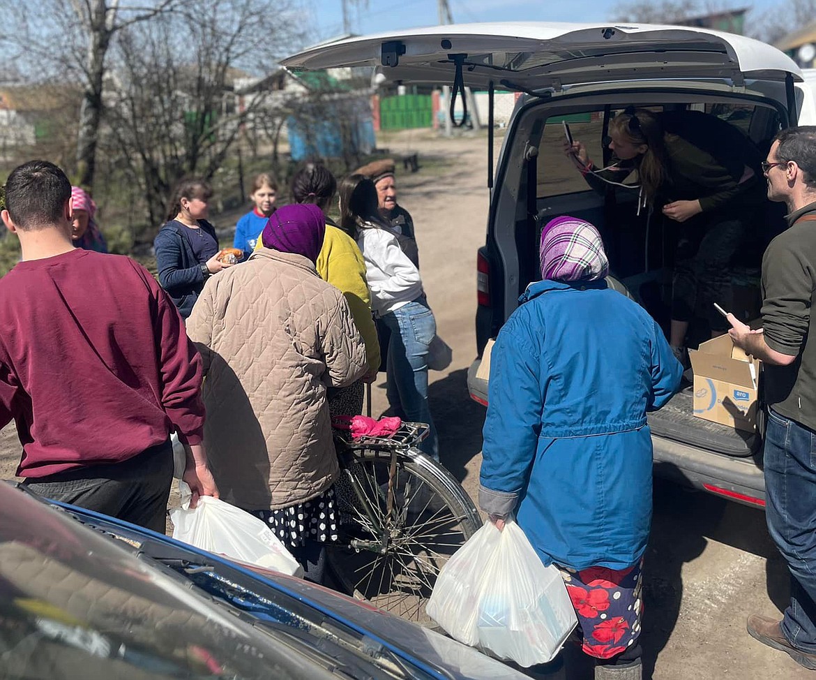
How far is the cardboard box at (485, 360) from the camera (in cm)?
408.6
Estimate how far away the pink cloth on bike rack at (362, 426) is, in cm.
333.4
